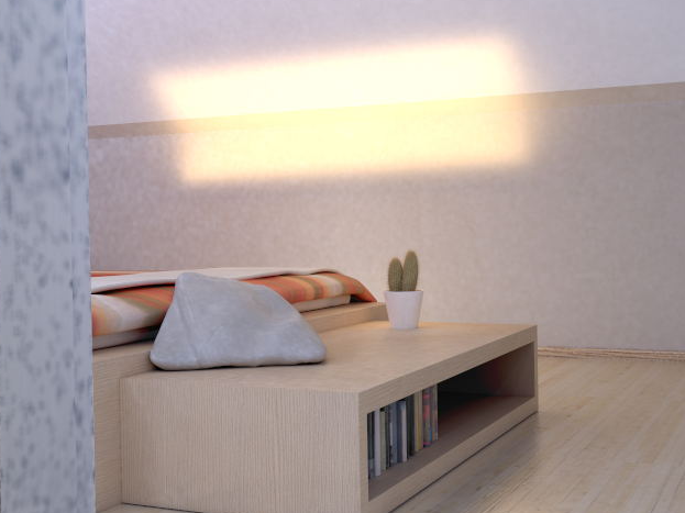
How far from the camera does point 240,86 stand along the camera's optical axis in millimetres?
5351

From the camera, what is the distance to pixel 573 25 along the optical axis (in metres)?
4.43

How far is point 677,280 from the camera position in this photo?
456 cm

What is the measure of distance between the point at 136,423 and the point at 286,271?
1294mm

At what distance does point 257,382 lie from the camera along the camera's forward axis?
7.47 ft

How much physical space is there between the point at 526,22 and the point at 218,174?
2.06 metres

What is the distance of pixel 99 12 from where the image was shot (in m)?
5.28

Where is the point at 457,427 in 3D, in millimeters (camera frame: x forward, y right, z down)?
(2923, 346, 514)

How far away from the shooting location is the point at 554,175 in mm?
4803

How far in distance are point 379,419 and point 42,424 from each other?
179cm

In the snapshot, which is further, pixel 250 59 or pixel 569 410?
pixel 250 59

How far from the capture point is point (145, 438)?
236 centimetres

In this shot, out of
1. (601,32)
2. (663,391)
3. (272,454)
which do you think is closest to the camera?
(272,454)

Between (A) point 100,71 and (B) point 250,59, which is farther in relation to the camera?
(A) point 100,71

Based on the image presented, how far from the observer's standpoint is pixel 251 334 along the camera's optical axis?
101 inches

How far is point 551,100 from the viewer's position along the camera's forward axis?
477 centimetres

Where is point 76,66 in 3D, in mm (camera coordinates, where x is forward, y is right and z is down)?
(694, -188, -135)

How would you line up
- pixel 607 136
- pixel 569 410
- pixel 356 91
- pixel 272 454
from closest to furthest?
pixel 272 454 < pixel 569 410 < pixel 607 136 < pixel 356 91

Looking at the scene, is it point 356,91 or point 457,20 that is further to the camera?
point 356,91

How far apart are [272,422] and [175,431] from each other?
27 centimetres

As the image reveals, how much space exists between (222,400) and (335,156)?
3.20 m

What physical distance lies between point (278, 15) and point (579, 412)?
8.52 ft

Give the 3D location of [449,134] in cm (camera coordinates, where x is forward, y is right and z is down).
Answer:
(504, 55, -63)
